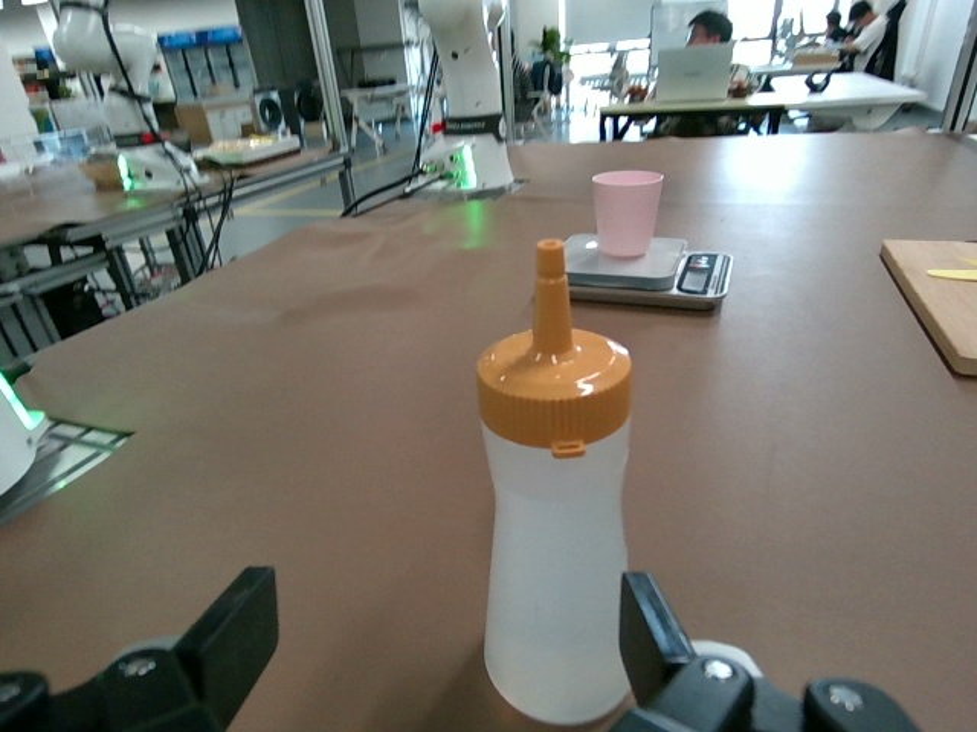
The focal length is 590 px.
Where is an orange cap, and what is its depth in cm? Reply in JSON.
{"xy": [554, 382], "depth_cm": 18.6}
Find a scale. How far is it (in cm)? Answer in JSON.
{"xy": [680, 278], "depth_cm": 64.7}
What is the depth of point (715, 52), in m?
2.647
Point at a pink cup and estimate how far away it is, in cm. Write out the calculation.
Pixel: (626, 194)
Opposite edges: (596, 214), (657, 214)
Size in the image = 657 - 596 = 61 px
Actual size ≈ 6.6 cm
Distance from the camera = focal length × actual size / size in the image = 590 × 6.6 / 61 = 63.8 cm
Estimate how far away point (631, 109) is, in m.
2.756
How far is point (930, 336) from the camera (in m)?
0.529
